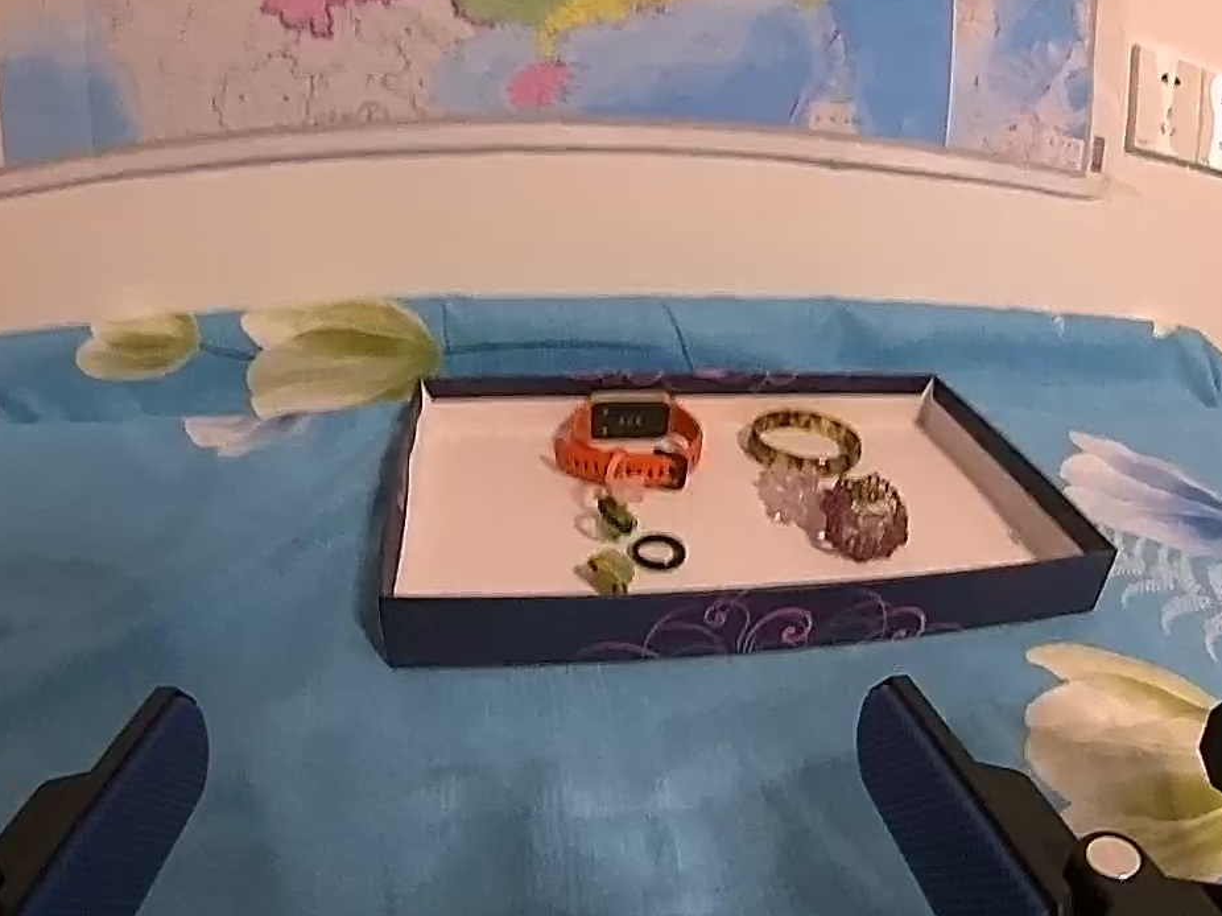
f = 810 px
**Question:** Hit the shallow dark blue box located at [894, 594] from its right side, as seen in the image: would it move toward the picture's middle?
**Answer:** Yes.

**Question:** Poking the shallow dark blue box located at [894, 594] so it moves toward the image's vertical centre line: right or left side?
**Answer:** Right.

